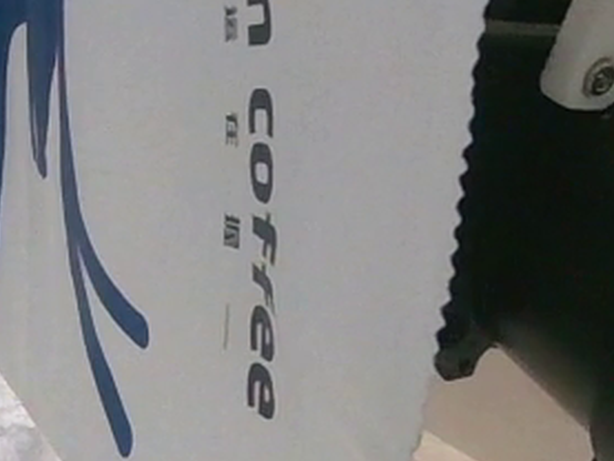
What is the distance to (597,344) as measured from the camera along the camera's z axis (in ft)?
0.401

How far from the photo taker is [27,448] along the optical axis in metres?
0.352

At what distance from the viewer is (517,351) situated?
14.4 cm

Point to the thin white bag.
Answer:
(229, 76)

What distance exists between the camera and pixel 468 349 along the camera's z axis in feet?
0.506

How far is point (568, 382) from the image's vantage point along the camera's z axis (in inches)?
5.13
